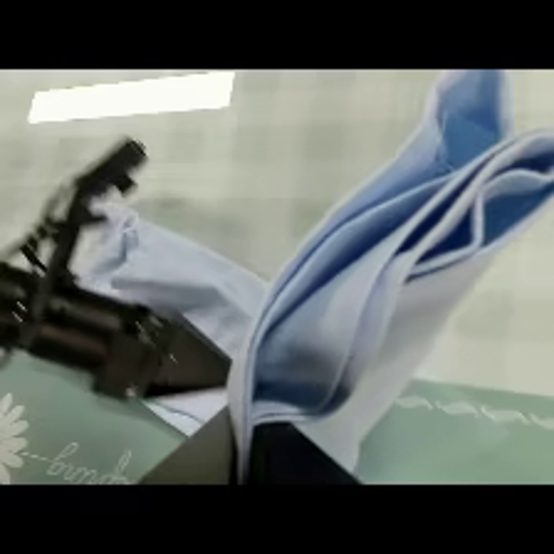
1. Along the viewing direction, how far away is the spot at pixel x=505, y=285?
It's roughly 467 mm from the lens.
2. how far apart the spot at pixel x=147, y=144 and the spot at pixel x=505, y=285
The distance is about 408 mm.
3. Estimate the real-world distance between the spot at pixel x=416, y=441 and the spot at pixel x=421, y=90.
They're about 323 mm apart.
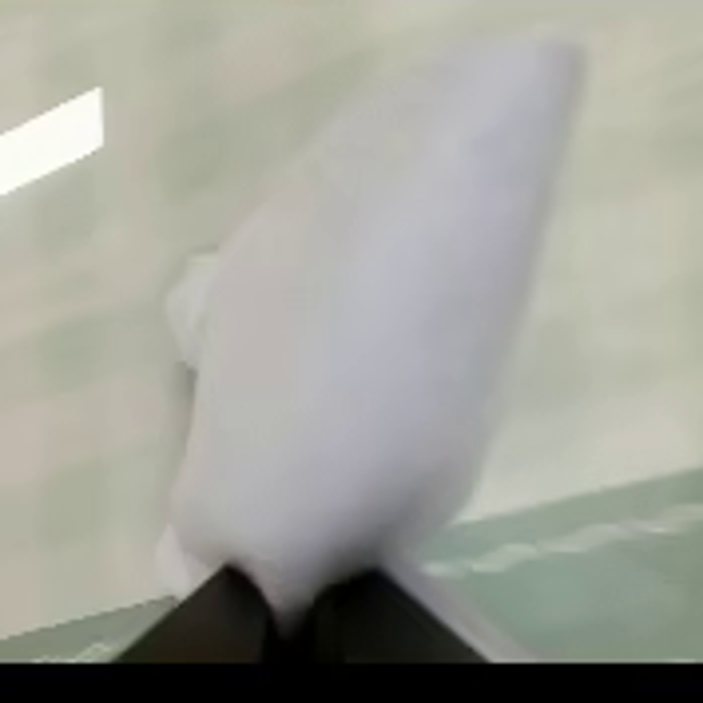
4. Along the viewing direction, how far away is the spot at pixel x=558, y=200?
It's roughly 409 mm from the lens.
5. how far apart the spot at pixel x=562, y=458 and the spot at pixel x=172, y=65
The distance is about 294 mm.
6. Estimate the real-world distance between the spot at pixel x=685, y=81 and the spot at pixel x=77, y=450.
They're about 342 mm apart.
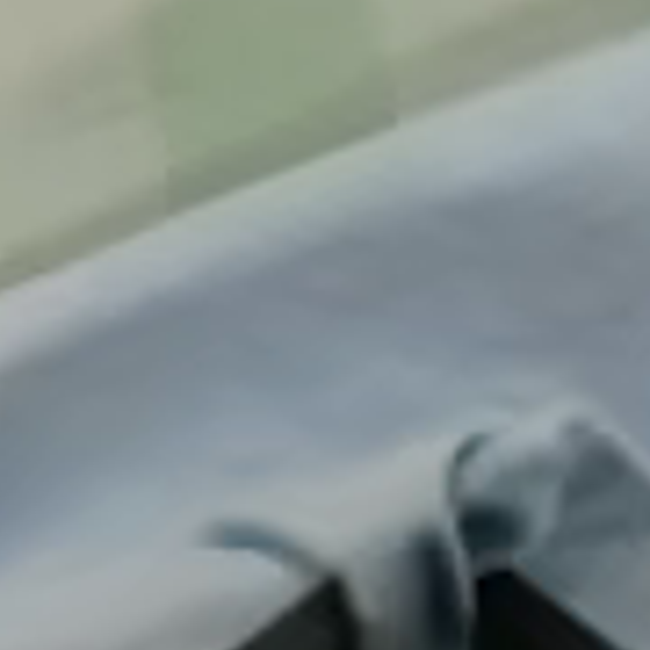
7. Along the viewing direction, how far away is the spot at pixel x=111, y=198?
It's roughly 270 mm from the lens.
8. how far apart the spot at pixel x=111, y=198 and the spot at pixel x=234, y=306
The distance is about 32 mm.
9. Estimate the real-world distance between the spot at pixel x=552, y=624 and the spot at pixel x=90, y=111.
They're about 134 mm apart.
